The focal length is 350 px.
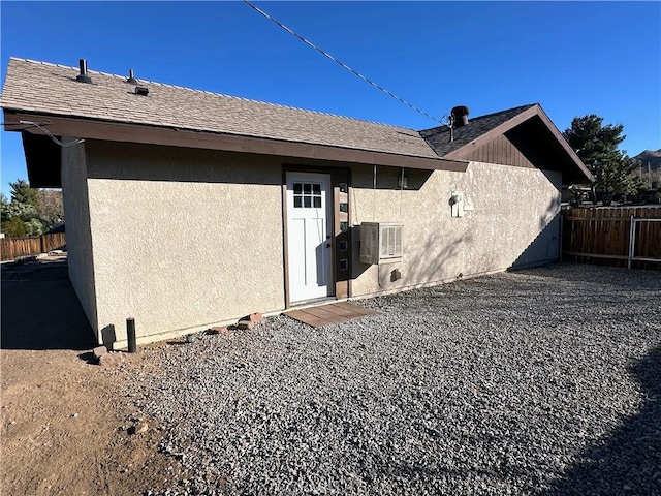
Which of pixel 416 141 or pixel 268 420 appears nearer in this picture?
pixel 268 420

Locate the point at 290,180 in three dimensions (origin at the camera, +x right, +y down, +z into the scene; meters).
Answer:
(-0.72, -1.23, 6.43)

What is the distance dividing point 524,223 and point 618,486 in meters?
10.3

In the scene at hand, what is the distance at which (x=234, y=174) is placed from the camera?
5.67m

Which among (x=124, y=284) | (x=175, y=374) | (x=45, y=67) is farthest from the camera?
(x=45, y=67)

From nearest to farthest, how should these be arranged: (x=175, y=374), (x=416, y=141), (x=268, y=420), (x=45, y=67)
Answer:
1. (x=268, y=420)
2. (x=175, y=374)
3. (x=45, y=67)
4. (x=416, y=141)

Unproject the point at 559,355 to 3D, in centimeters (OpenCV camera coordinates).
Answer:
(285, 134, 439)

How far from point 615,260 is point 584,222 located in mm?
1593

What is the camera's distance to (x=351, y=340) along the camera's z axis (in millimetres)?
5031

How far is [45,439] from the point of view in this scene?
2932 millimetres

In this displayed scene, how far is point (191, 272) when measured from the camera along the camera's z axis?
5.34 metres

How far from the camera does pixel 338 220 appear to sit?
7023mm

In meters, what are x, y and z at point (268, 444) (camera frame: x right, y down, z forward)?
(-0.48, 1.53, 2.73)

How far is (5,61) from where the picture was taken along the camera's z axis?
5781 mm

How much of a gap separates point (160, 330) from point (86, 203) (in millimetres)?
2012

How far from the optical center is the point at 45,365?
4.45m

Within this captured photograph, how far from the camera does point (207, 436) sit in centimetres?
285

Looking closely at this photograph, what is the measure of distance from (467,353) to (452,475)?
7.73 feet

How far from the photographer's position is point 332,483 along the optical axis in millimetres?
2311

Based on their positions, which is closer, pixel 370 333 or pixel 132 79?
pixel 370 333

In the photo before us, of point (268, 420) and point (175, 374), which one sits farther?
point (175, 374)

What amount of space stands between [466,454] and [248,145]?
4.74 metres

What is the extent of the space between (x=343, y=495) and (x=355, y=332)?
3.20 meters
